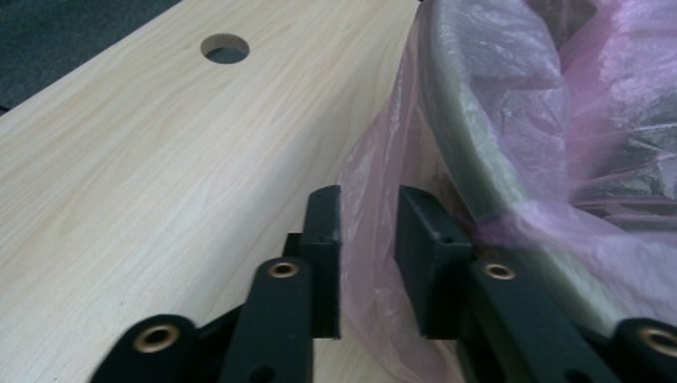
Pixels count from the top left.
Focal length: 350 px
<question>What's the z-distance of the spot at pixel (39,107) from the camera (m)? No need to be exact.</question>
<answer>0.29m</answer>
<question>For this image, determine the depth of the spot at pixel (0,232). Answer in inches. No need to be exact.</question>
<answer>9in</answer>
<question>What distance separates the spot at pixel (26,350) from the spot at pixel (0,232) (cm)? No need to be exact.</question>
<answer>9cm</answer>
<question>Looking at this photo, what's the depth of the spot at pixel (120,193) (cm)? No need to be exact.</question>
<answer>26cm</answer>
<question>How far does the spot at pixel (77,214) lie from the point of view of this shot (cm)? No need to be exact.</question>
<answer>25cm</answer>
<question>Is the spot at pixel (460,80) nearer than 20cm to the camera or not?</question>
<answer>yes</answer>
